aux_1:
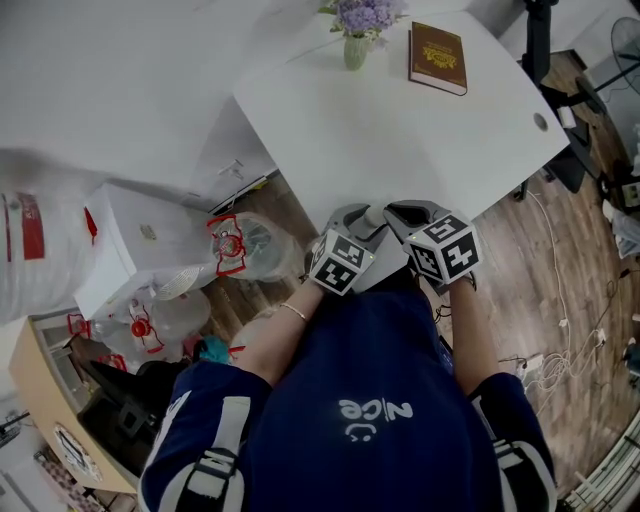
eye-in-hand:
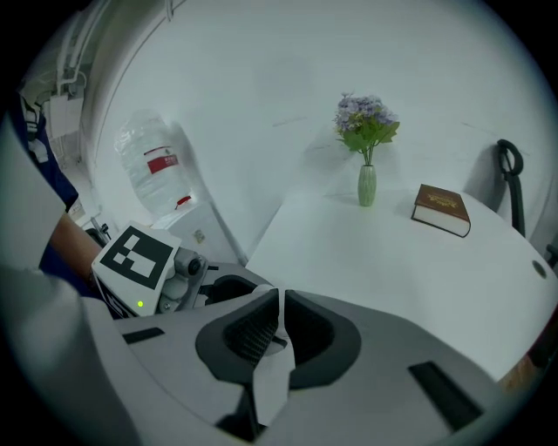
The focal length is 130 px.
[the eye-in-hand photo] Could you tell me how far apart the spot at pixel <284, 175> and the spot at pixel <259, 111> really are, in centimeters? 27.7
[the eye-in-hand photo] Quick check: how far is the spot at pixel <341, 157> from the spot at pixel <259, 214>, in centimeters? 46.1
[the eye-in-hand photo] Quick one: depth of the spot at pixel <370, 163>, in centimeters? 32.4
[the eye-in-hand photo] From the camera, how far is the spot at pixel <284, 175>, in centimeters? 53.1
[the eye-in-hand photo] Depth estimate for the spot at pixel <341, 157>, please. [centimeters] 43.6
